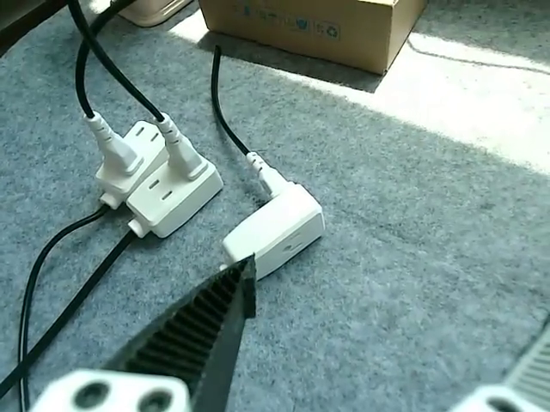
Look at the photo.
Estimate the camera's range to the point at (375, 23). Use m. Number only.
0.229
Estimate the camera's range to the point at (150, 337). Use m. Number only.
0.087
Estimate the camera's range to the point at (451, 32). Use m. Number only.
0.269
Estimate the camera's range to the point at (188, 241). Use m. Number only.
0.214
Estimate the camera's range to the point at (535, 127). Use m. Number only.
0.219
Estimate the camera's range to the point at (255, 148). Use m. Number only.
0.240
